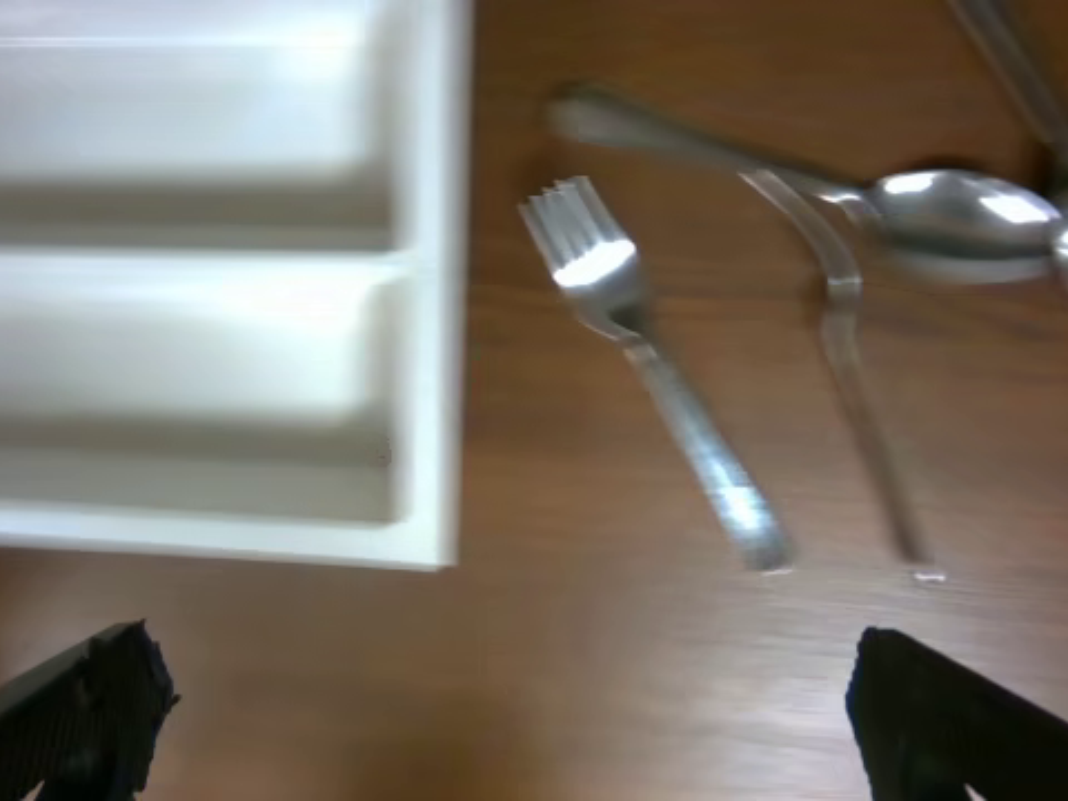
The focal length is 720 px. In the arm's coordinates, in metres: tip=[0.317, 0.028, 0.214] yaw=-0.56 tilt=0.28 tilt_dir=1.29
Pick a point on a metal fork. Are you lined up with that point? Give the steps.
Metal fork: pixel (584, 243)
Going straight down, the gripper lands at: (544, 398)
Gap right in the image ≈ 0.016 m
Gap up in the image ≈ 0.065 m
Image right, in the arm's axes = (cos(yaw), sin(yaw)) = (cos(-0.56), sin(-0.56)) = (0.847, -0.531)
Image up, in the arm's axes = (-sin(yaw), cos(yaw)) = (0.531, 0.847)
Move = gap right × image right + gap up × image up = 0.016 × (0.847, -0.531) + 0.065 × (0.531, 0.847) = (0.048, 0.047) m
Target = tip + move = (0.317, 0.028) + (0.048, 0.047) = (0.365, 0.075) m
Length of the move = √(0.048² + 0.047²) = 0.067 m
Lined up (within 0.02 m)? 0.067 ≥ 0.02, so no
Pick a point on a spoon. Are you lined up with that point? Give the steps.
Spoon: pixel (964, 223)
Going straight down, the gripper lands at: (544, 398)
Gap right in the image ≈ 0.167 m
Gap up in the image ≈ 0.074 m
Image right, in the arm's axes = (cos(yaw), sin(yaw)) = (cos(-0.56), sin(-0.56)) = (0.847, -0.531)
Image up, in the arm's axes = (-sin(yaw), cos(yaw)) = (0.531, 0.847)
Move = gap right × image right + gap up × image up = 0.167 × (0.847, -0.531) + 0.074 × (0.531, 0.847) = (0.181, -0.026) m
Target = tip + move = (0.317, 0.028) + (0.181, -0.026) = (0.498, 0.002) m
Length of the move = √(0.181² + (-0.026)²) = 0.183 m
Lined up (within 0.02 m)? 0.183 ≥ 0.02, so no
